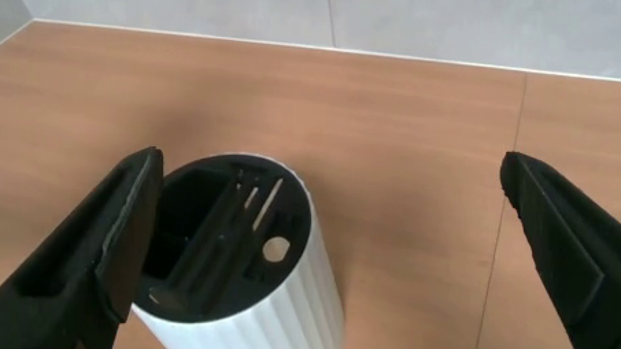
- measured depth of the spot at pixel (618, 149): 53 cm
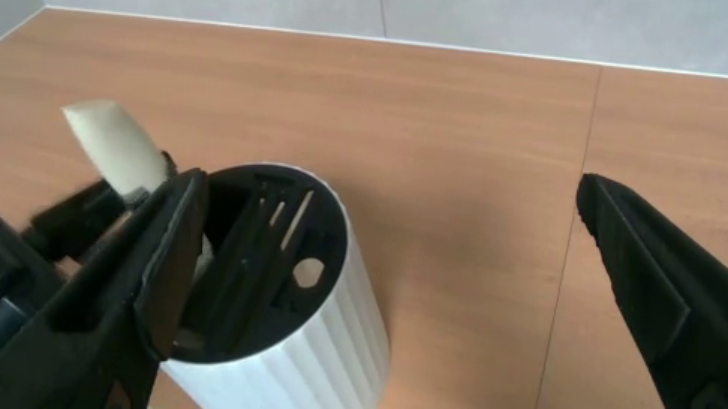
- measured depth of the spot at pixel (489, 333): 43 cm
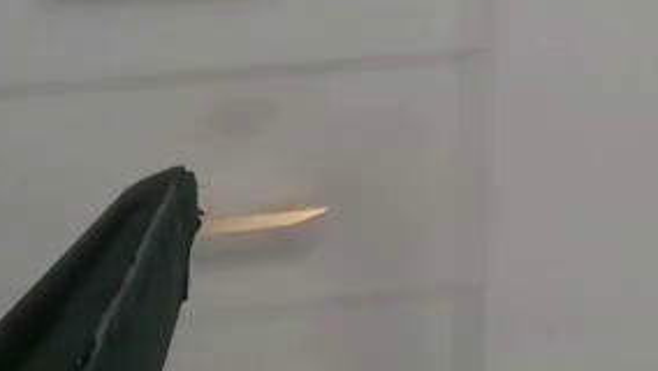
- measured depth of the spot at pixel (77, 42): 52 cm
